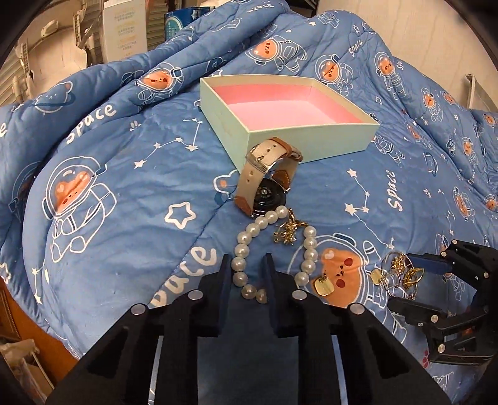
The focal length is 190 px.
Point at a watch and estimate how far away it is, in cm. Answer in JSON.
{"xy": [268, 151], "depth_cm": 11.5}
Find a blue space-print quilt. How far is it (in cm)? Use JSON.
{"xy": [128, 211], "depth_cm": 12.4}
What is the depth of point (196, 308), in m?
0.070
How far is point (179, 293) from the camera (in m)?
0.101
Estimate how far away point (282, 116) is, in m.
0.248
